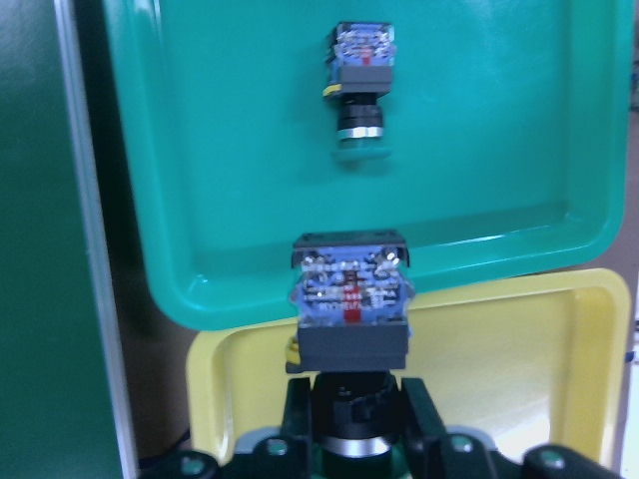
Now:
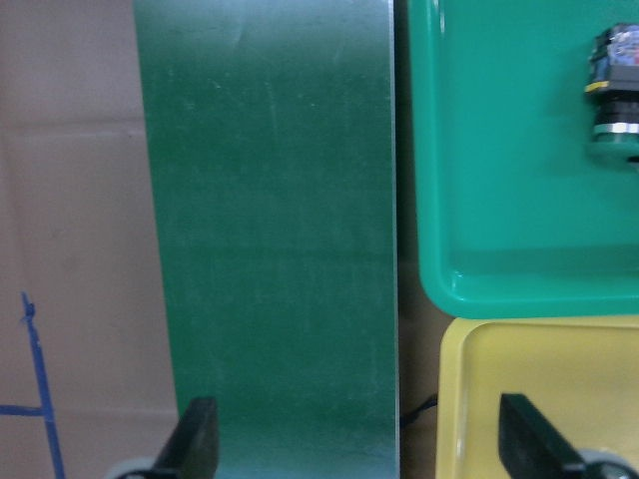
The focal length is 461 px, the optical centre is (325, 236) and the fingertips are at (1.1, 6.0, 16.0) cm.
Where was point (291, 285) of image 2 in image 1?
out of view
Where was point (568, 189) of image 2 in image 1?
[320, 194]
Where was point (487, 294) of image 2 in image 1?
[233, 299]
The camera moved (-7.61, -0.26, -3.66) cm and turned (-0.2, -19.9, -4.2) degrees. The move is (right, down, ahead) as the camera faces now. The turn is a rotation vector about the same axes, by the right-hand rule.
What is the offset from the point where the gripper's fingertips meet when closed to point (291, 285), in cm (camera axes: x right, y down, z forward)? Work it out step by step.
Same point in image 1: out of view, so can't triangulate
Depth ≈ 28.9 cm
Right of the camera = (x - centre x) · depth / focal length = (291 - 325) · 28.9 / 461 = -2.1 cm
Down from the camera = (y - centre y) · depth / focal length = (285 - 236) · 28.9 / 461 = 3.1 cm
Offset = (right, down, depth) - fingertips = (-2.1, 3.1, 28.9) - (1.1, 6.0, 16.0) = (-3.2, -2.9, 12.9) cm
Between the fingers? no
